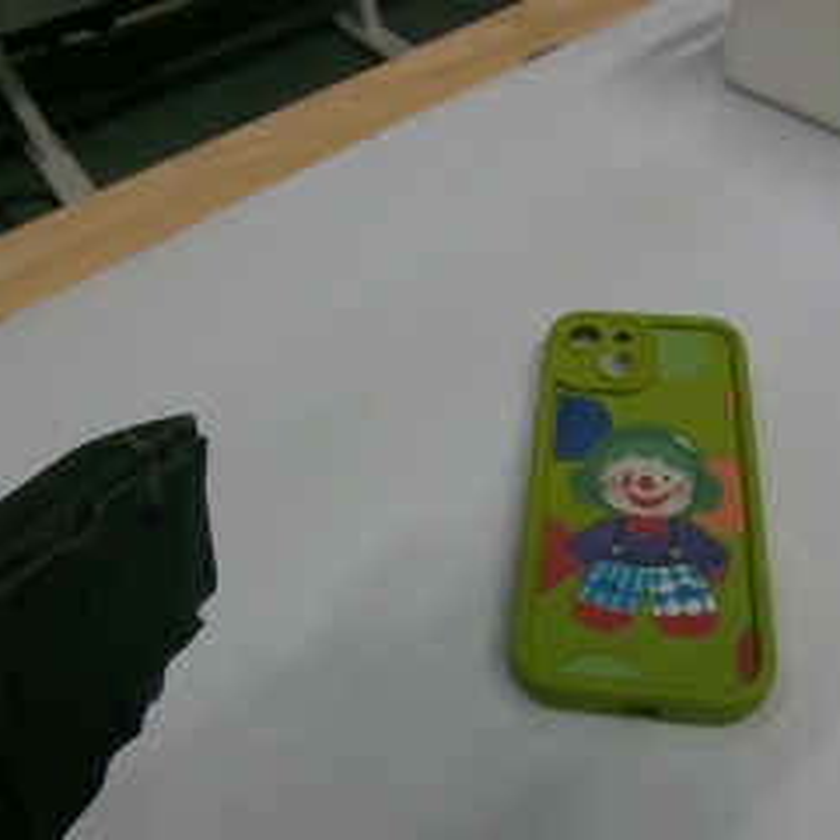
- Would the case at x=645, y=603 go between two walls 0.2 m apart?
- Yes.
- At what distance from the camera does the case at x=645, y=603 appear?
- Estimated at 0.225 m.
